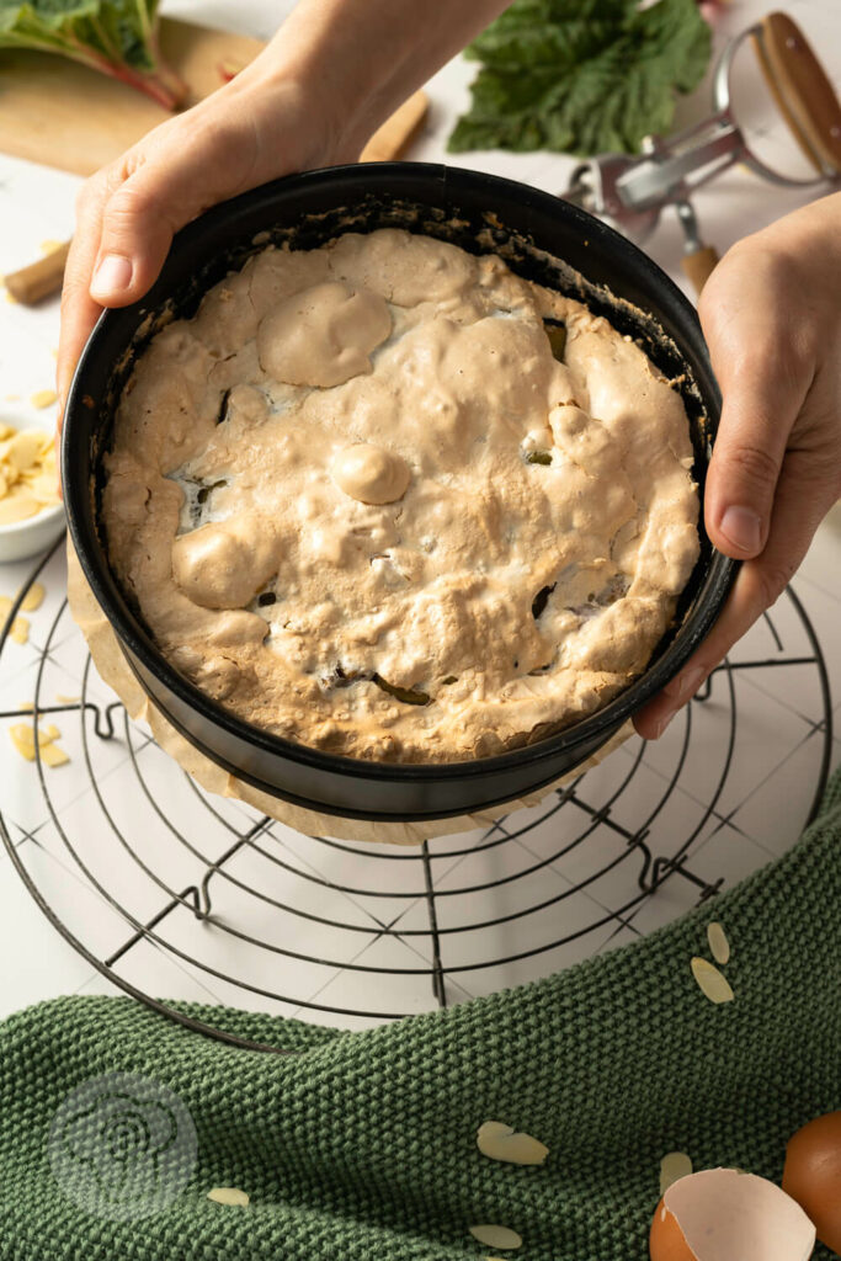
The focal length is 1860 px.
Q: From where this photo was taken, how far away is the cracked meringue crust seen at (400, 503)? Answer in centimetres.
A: Roughly 73.7 cm from the viewpoint.
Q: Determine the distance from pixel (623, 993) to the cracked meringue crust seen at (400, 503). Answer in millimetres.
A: Estimated: 225 mm.
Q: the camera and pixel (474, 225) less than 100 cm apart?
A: yes
